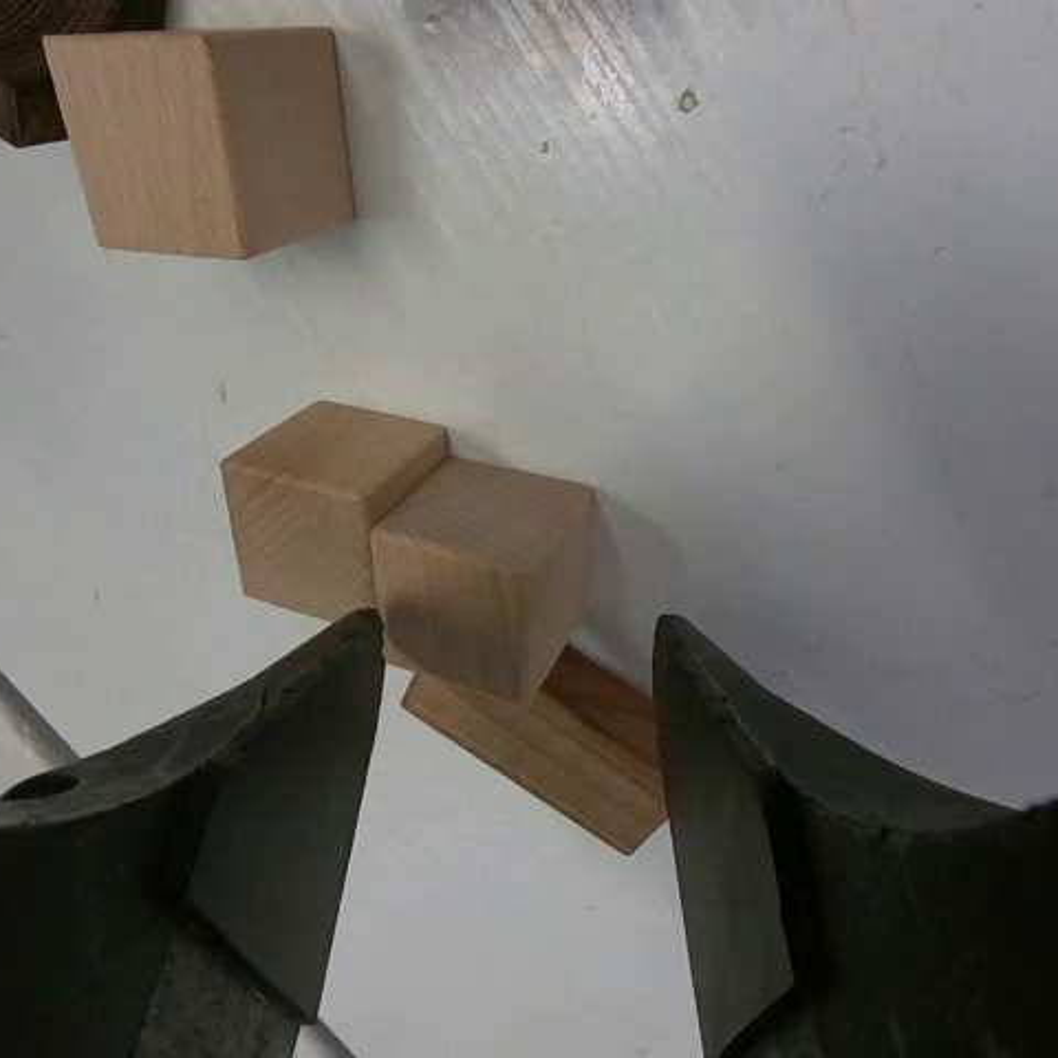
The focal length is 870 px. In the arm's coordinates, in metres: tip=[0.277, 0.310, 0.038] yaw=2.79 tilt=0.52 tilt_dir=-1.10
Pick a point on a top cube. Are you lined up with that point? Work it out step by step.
Top cube: pixel (208, 142)
Going straight down, the gripper lands at: (515, 632)
Gap right in the image ≈ -0.042 m
Gap up in the image ≈ 0.077 m
Image right, in the arm's axes = (cos(yaw), sin(yaw)) = (cos(2.79), sin(2.79)) = (-0.939, 0.344)
Image up, in the arm's axes = (-sin(yaw), cos(yaw)) = (-0.344, -0.939)
Move = gap right * image right + gap up * image up = -0.042 * (-0.939, 0.344) + 0.077 * (-0.344, -0.939) = (0.013, -0.087) m
Goal = tip + move = (0.277, 0.310) + (0.013, -0.087) = (0.290, 0.223) m
Distance to move = sqrt(0.013^2 + (-0.087)^2) = 0.088 m
Lined up (within 0.02 m)? 0.088 >= 0.02, so no
